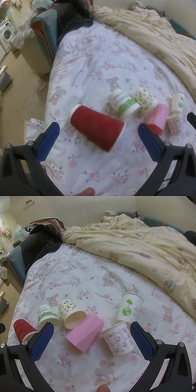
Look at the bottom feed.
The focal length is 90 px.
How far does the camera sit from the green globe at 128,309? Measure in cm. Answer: 23.0 centimetres
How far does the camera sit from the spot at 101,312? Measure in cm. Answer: 29.6 centimetres
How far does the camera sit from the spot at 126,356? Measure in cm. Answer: 19.7 centimetres
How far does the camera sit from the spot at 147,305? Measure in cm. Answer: 27.7 centimetres
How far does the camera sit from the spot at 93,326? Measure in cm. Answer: 22.0 centimetres
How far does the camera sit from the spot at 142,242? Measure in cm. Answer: 45.8 centimetres
